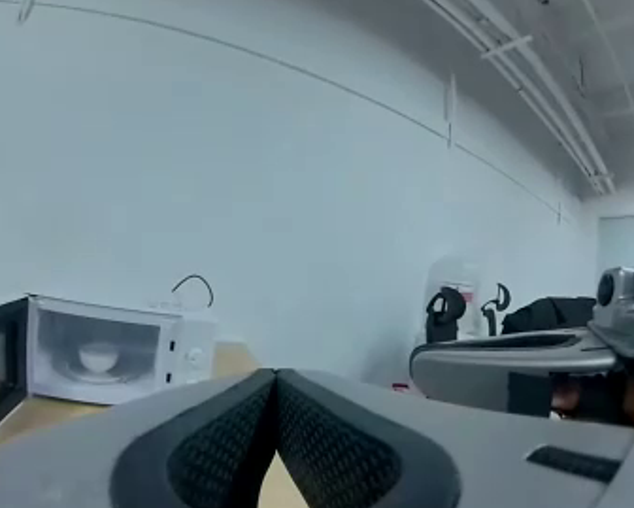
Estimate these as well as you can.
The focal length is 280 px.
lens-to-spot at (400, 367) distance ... 1.76 metres
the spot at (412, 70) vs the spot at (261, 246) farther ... the spot at (412, 70)
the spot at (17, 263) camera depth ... 0.71 metres
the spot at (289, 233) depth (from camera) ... 1.30 metres
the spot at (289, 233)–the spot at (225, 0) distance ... 1.23 metres
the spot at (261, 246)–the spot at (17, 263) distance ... 1.00 metres
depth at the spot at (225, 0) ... 1.06 metres
